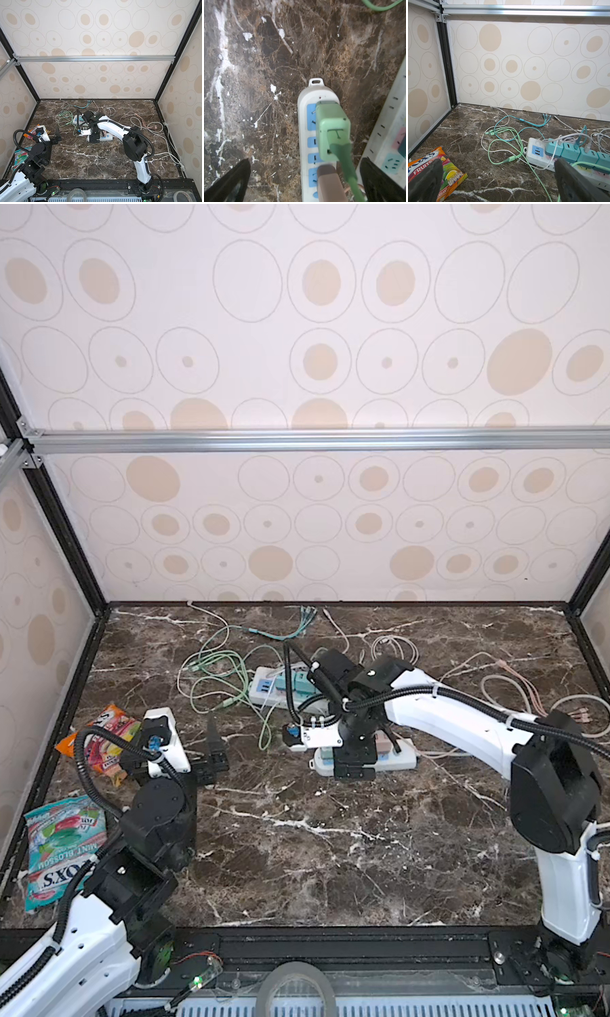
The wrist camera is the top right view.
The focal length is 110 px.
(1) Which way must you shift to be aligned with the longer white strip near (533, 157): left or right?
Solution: right
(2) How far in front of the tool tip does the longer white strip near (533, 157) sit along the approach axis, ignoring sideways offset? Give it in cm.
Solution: 17.0 cm
